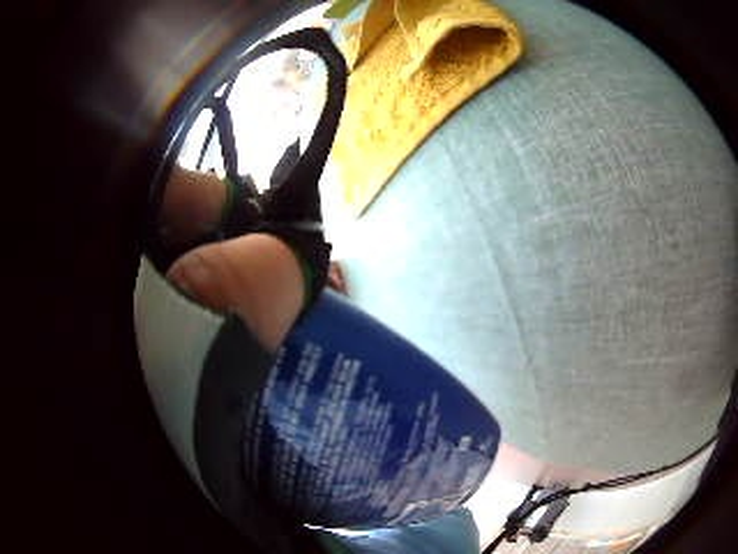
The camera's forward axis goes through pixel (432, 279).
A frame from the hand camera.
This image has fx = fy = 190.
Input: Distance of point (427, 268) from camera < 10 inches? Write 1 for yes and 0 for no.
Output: 1
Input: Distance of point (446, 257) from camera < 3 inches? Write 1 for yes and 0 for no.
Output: 0
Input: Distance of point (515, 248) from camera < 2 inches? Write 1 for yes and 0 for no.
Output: 0
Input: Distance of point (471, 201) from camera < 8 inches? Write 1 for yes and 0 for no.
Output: 1
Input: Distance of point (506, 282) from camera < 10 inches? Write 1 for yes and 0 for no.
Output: 1
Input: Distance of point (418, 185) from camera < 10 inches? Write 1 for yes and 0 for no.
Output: 1
